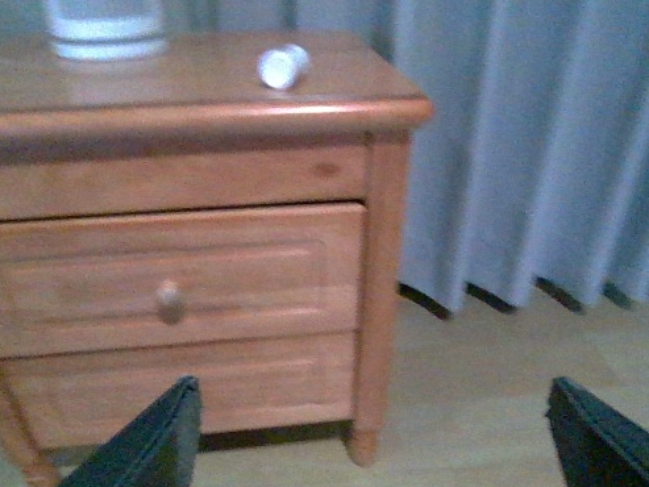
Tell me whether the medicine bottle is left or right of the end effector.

left

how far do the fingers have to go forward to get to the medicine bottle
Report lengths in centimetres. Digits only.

39.7

